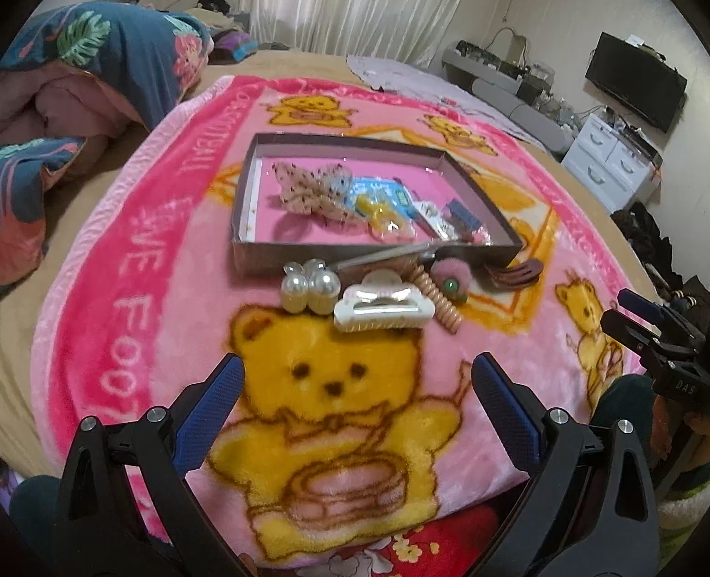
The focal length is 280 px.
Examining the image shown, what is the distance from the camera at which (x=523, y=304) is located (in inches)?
10.73

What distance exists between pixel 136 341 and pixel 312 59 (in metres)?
1.435

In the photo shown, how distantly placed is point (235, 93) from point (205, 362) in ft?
1.981

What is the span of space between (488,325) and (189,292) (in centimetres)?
26.8

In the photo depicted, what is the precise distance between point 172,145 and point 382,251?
40.1cm

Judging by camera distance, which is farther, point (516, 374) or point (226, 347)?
point (516, 374)

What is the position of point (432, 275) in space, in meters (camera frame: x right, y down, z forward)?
(0.069, -0.011, 0.242)

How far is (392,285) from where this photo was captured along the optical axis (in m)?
0.214

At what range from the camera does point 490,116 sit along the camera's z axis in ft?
2.702

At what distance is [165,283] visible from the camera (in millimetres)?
203

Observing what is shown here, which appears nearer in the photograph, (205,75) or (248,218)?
(248,218)

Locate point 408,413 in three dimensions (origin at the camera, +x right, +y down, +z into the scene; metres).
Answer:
(0.038, 0.088, 0.181)

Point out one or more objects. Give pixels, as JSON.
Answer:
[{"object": "box", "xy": [248, 191]}]

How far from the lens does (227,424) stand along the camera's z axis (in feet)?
0.496

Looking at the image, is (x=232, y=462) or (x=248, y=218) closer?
(x=232, y=462)

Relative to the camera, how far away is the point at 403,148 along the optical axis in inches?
15.43

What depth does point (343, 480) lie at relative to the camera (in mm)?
153

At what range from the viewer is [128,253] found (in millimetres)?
211
